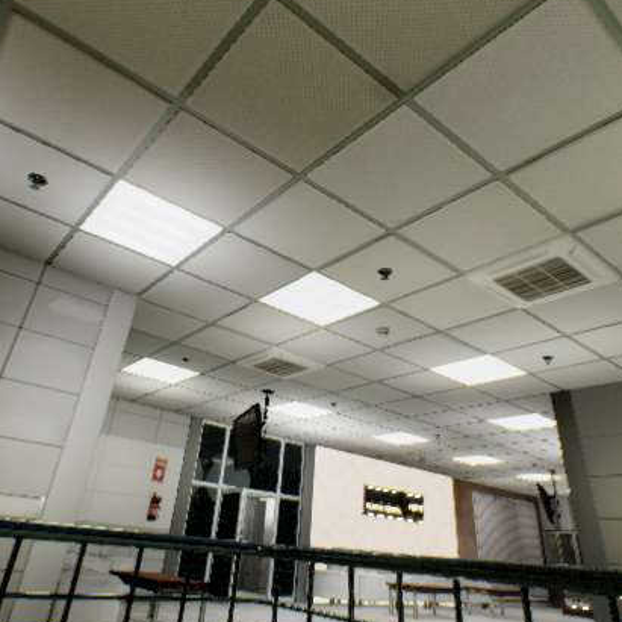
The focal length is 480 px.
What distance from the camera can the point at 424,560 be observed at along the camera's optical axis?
1909 millimetres

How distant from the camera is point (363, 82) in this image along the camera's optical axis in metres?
2.66

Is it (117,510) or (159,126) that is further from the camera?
(117,510)

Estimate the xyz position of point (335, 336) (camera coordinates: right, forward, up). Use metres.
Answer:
(0.30, 6.28, -0.28)

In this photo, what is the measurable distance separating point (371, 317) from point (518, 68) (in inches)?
136

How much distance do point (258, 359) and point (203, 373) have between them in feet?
4.84

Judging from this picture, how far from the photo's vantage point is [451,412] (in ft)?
30.3

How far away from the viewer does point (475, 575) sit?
175 cm

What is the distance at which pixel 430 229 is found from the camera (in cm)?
398

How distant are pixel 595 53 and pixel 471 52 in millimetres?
637

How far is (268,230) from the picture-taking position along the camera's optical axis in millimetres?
4152

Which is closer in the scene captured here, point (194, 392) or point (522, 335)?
point (522, 335)

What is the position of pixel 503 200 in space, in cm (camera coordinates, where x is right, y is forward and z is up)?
(144, 358, 85)

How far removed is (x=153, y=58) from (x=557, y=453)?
12261mm

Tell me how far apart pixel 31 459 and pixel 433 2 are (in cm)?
485

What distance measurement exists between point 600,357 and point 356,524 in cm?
893

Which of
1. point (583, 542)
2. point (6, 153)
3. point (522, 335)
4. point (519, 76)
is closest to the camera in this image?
point (519, 76)

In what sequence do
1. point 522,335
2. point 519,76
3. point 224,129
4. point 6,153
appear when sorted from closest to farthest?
point 519,76
point 224,129
point 6,153
point 522,335

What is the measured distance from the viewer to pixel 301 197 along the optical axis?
12.1 ft

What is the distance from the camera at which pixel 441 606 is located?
1407 cm

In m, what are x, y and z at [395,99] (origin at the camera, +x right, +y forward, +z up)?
(0.51, 2.76, 1.28)

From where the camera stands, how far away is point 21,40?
253 centimetres

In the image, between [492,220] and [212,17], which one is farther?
[492,220]
